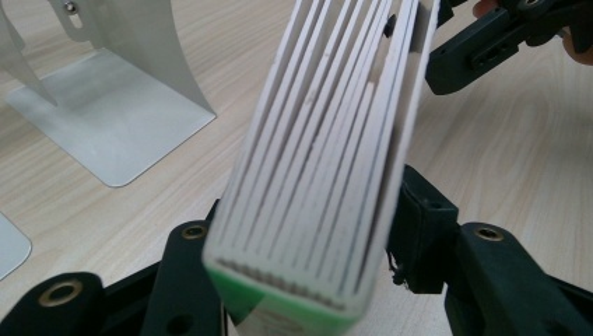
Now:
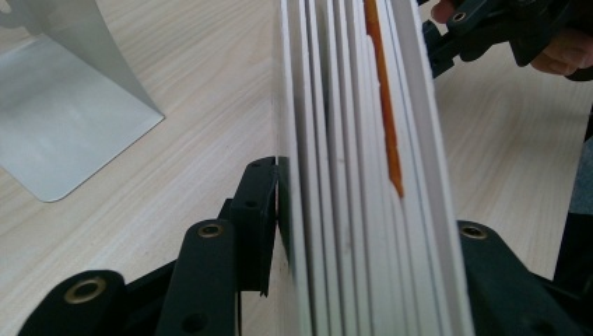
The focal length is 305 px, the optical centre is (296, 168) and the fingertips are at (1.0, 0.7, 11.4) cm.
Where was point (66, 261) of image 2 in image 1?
[134, 238]
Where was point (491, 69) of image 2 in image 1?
[512, 80]
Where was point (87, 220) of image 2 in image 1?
[151, 203]
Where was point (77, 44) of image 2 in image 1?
[138, 53]
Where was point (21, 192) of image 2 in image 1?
[90, 178]
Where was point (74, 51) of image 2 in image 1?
[132, 61]
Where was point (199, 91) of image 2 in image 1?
[247, 94]
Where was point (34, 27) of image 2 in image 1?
[97, 41]
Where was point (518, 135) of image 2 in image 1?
[545, 140]
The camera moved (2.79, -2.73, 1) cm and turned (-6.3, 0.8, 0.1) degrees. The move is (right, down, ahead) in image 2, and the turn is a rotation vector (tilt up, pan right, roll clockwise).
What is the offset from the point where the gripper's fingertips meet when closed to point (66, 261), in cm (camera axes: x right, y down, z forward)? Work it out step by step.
Same point in image 1: (134, 238)
Lens distortion: small
With the camera's turn undone = (134, 238) rotated by (6.3, -0.8, -0.1) degrees = (132, 204)
Shift in x = 132 - 66 = 66 px
Pixels from centre = 132 - 296 = -164 px
Depth = (focal length * move right - pixels from centre * move ahead) / shift = (305 * 2.79 - (-164) * 1) / 66 = (850.95 - (-164)) / 66 = 1014.95 / 66 = 15.4 cm
Right of the camera ≈ -11.8 cm
Down from the camera ≈ 4.8 cm
From the fingertips = (right, down, depth) - fingertips = (-11.8, 4.8, 15.4) - (1.0, 0.7, 11.4) = (-12.8, 4.1, 4.0) cm
Would the fingertips close on that exact spot? no
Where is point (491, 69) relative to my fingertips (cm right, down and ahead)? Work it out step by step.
Same point in image 1: (512, 80)
Lens distortion: small
With the camera's turn undone = (512, 80) rotated by (6.3, -0.8, -0.1) degrees = (514, 43)
Shift in y = 43 - 69 = -26 px
Pixels from centre = 43 - 168 = -125 px
Depth = (focal length * move down - pixels from centre * move ahead) / shift = (305 * (-2.73) - (-125) * 1) / (-26) = (-832.65 - (-125)) / (-26) = -707.65 / (-26) = 27.2 cm
Right of the camera ≈ 17.6 cm
Down from the camera ≈ -8.9 cm
From the fingertips = (right, down, depth) - fingertips = (17.6, -8.9, 27.2) - (1.0, 0.7, 11.4) = (16.6, -9.6, 15.8) cm
Would the fingertips close on that exact spot? no
